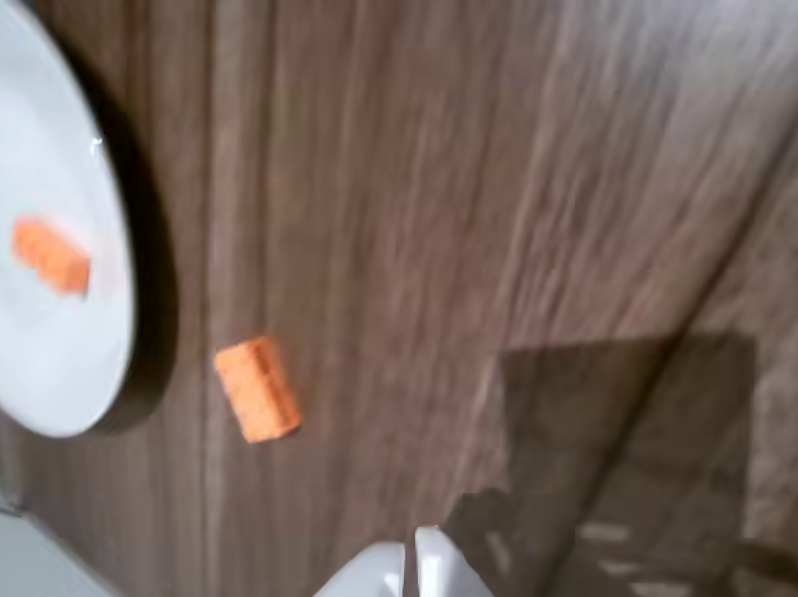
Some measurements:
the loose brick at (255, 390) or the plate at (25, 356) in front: the loose brick
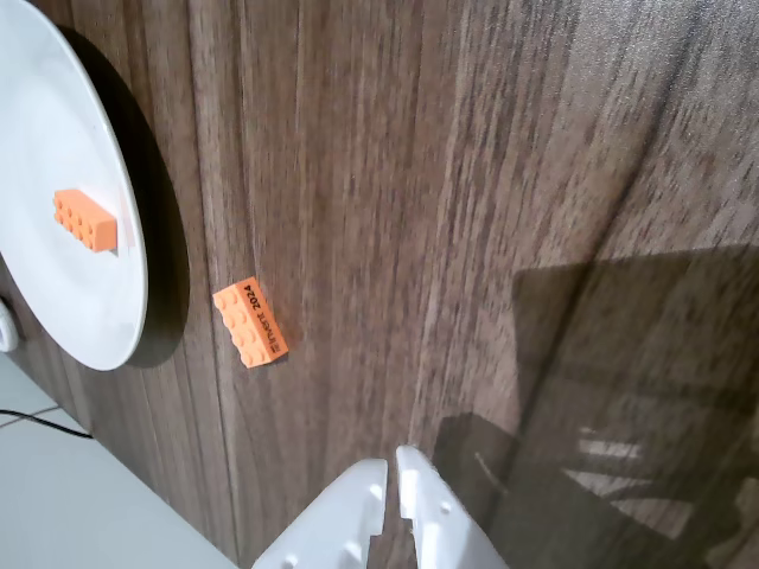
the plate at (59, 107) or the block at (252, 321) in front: the block
